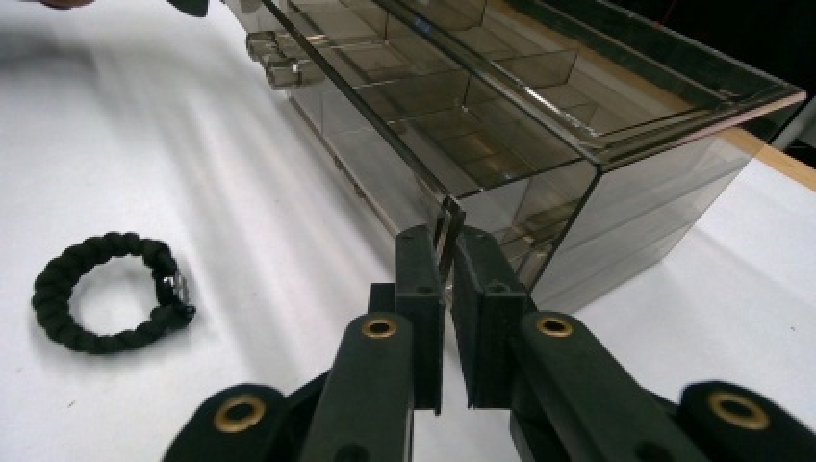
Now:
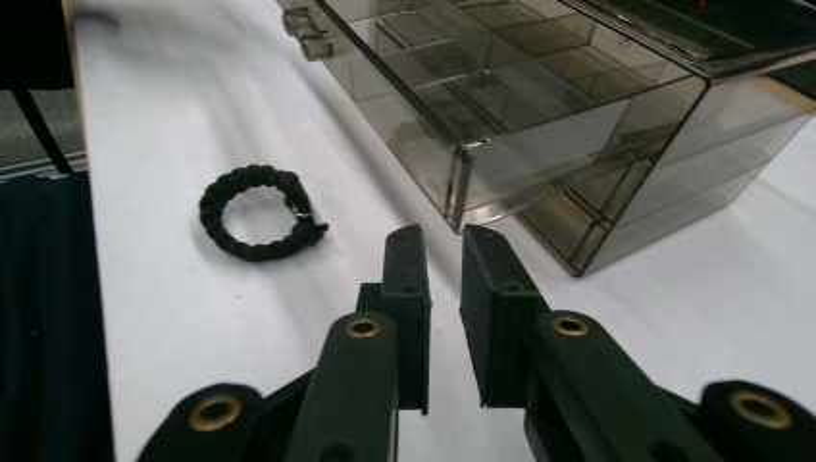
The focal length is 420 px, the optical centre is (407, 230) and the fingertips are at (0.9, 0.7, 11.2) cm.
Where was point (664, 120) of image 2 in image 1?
[561, 203]
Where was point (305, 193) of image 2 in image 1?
[175, 265]
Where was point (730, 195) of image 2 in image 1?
[661, 251]
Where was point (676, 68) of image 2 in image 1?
[568, 148]
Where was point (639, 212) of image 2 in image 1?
[550, 292]
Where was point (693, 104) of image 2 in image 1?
[588, 190]
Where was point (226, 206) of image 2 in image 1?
[83, 279]
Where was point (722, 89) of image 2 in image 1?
[621, 171]
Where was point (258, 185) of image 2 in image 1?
[123, 255]
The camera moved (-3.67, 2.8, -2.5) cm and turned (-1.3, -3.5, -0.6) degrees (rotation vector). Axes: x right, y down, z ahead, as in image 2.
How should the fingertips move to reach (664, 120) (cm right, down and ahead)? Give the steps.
Same point in image 1: (561, 203)
Lens distortion: small
Corrected for the turn = (561, 203) rotated by (1.3, 3.5, 0.6) degrees = (591, 194)
Disparity in y = 194 - 120 = 74 px
Pixels from centre = 194 - 230 = -36 px
Depth = (focal length · move down - pixels from centre · move ahead) / disparity = (420 · 2.8 - (-36) · (-2.5)) / 74 = (1176 - 90) / 74 = 1086 / 74 = 14.7 cm
Right of the camera = (x - centre x) · depth / focal length = (664 - 407) · 14.7 / 420 = 9.0 cm
Down from the camera = (y - centre y) · depth / focal length = (120 - 230) · 14.7 / 420 = -3.9 cm
Offset = (right, down, depth) - fingertips = (9.0, -3.9, 14.7) - (0.9, 0.7, 11.2) = (8.1, -4.6, 3.5) cm
Would closing now pinch that exact spot? no
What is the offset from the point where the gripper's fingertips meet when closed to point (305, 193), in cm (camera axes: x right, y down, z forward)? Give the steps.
Same point in image 1: (175, 265)
Lens distortion: small
Corrected for the turn = (175, 265) rotated by (1.3, 3.5, 0.6) degrees = (207, 252)
Disparity in x = 207 - 305 = -98 px
Pixels from centre = 207 - 407 = -200 px
Depth = (focal length · move right - pixels from centre · move ahead) / disparity = (420 · (-3.67) - (-200) · (-2.5)) / (-98) = (-1541.4 - 500) / (-98) = -2041.4 / (-98) = 20.8 cm
Right of the camera = (x - centre x) · depth / focal length = (305 - 407) · 20.8 / 420 = -5.1 cm
Down from the camera = (y - centre y) · depth / focal length = (193 - 230) · 20.8 / 420 = -1.8 cm
Offset = (right, down, depth) - fingertips = (-5.1, -1.8, 20.8) - (0.9, 0.7, 11.2) = (-6.0, -2.5, 9.6) cm
Would closing now pinch that exact spot? no
